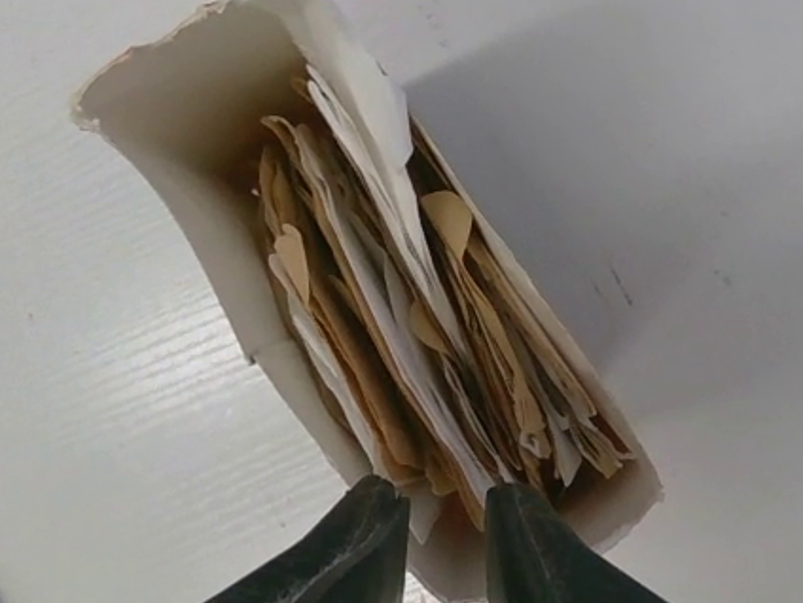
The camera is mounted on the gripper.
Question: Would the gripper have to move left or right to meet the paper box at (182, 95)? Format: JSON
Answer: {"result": "left"}

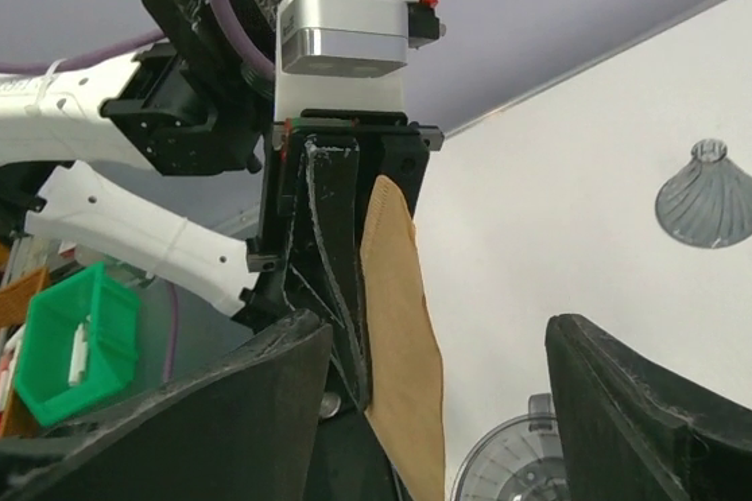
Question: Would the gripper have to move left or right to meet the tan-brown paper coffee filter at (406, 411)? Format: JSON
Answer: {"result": "left"}

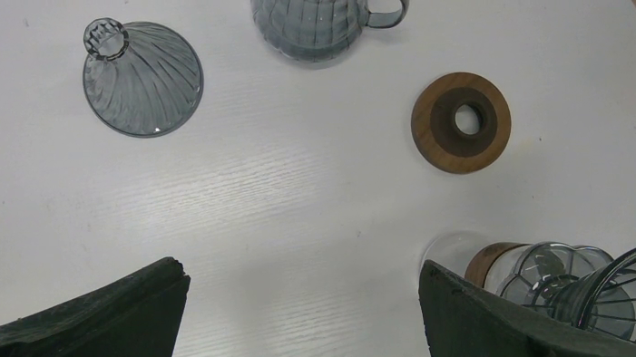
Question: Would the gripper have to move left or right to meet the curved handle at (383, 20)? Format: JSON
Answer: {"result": "right"}

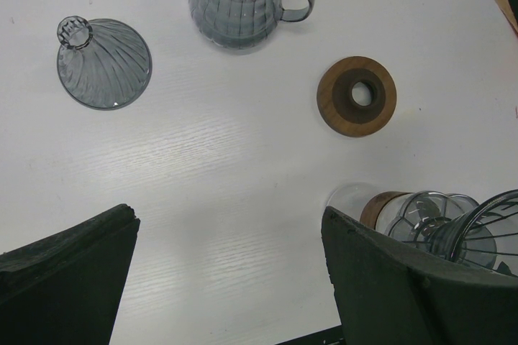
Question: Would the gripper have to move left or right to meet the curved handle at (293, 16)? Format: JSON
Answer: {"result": "right"}

